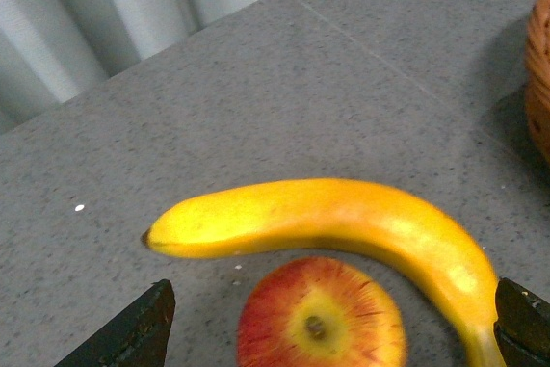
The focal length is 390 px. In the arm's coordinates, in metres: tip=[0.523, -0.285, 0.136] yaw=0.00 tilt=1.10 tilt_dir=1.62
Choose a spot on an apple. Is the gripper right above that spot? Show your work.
Apple: pixel (320, 343)
Where the gripper would land: (326, 330)
Offset right in the image ≈ -0.002 m
Offset up in the image ≈ -0.004 m
Image right, in the arm's axes = (cos(yaw), sin(yaw)) = (cos(0.00), sin(0.00)) = (1.000, 0.000)
Image up, in the arm's axes = (-sin(yaw), cos(yaw)) = (0.000, 1.000)
Move = offset right · image right + offset up · image up = -0.002 · (1.000, 0.000) + (-0.004) · (0.000, 1.000) = (-0.002, -0.004) m
Target = tip + move = (0.523, -0.285) + (-0.002, -0.004) = (0.521, -0.289) m
Length of the move = √((-0.002)² + (-0.004)²) = 0.004 m
Lined up (within 0.02 m)? 0.004 < 0.02, so yes
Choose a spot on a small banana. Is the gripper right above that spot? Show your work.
Small banana: pixel (342, 222)
Where the gripper would land: (326, 330)
Offset right in the image ≈ 0.010 m
Offset up in the image ≈ 0.060 m
Image right, in the arm's axes = (cos(yaw), sin(yaw)) = (cos(0.00), sin(0.00)) = (1.000, 0.000)
Image up, in the arm's axes = (-sin(yaw), cos(yaw)) = (0.000, 1.000)
Move = offset right · image right + offset up · image up = 0.010 · (1.000, 0.000) + 0.060 · (0.000, 1.000) = (0.010, 0.060) m
Target = tip + move = (0.523, -0.285) + (0.010, 0.060) = (0.533, -0.225) m
Length of the move = √(0.010² + 0.060²) = 0.061 m
Lined up (within 0.02 m)? 0.061 ≥ 0.02, so no
